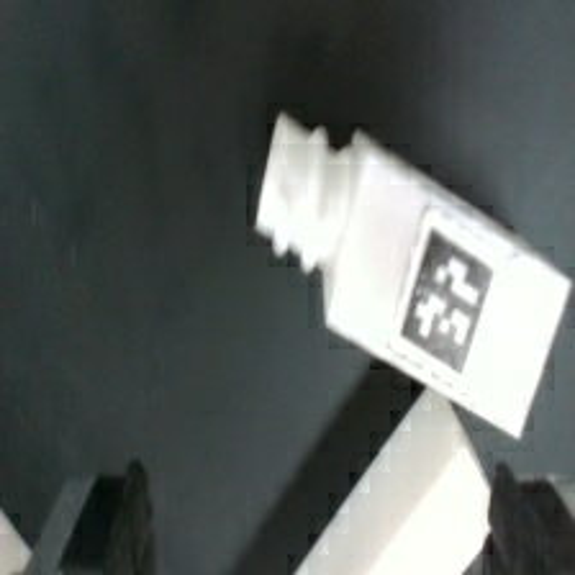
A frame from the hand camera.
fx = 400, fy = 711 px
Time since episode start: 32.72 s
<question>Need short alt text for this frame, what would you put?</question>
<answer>Wrist-camera view of a white threaded part with a black-and-white square marker, over a dark surface.</answer>
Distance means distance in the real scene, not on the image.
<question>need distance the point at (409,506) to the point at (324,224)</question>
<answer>6.1 centimeters</answer>
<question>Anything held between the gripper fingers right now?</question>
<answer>No, the fingers at the bottom edge look open with nothing clearly gripped between them.</answer>
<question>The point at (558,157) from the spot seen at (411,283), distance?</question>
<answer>6.6 centimeters</answer>
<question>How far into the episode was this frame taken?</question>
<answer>32.72 s</answer>
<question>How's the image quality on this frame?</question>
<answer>It's soft and low-res with blocky compression, and the bright areas are close to blown out.</answer>
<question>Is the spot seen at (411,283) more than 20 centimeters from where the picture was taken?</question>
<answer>no</answer>
